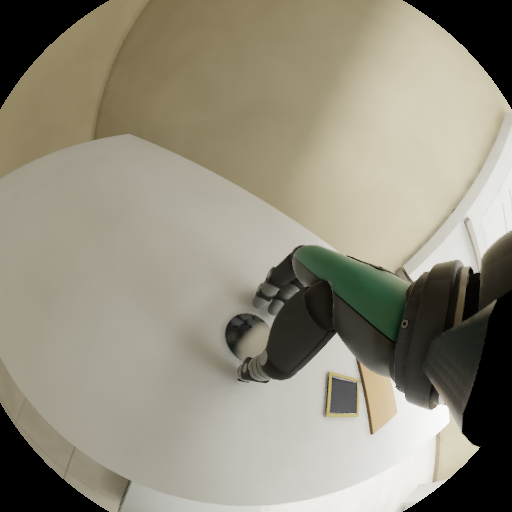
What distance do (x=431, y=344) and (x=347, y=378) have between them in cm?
28.7

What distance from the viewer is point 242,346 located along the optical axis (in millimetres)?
198

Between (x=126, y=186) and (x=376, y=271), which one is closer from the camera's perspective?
(x=376, y=271)

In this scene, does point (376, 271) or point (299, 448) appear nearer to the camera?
point (376, 271)

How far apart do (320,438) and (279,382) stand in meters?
0.115

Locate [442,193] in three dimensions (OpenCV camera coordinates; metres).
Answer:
(0.992, -0.332, 0.525)

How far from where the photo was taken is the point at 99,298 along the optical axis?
0.143 m

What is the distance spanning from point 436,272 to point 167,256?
0.275 meters

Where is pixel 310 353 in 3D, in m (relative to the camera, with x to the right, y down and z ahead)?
(0.033, 0.058, 0.092)

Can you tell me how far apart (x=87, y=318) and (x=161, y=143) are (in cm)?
100.1

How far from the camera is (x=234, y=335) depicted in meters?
0.204

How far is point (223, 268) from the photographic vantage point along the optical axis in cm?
27.5

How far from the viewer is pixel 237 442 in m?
0.111

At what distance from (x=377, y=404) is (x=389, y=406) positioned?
59 millimetres

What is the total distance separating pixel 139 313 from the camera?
0.163 m

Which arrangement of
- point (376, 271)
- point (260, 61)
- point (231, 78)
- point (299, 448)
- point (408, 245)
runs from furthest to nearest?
point (408, 245) → point (231, 78) → point (260, 61) → point (299, 448) → point (376, 271)

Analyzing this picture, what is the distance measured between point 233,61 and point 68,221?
89.4 centimetres

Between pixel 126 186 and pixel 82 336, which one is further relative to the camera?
pixel 126 186

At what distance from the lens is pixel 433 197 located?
56.1cm

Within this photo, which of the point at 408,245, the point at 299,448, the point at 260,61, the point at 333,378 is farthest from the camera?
the point at 408,245

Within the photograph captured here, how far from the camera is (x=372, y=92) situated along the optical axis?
406 millimetres

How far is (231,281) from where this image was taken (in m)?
0.265

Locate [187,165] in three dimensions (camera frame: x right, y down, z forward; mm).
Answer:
(-210, -278, 469)
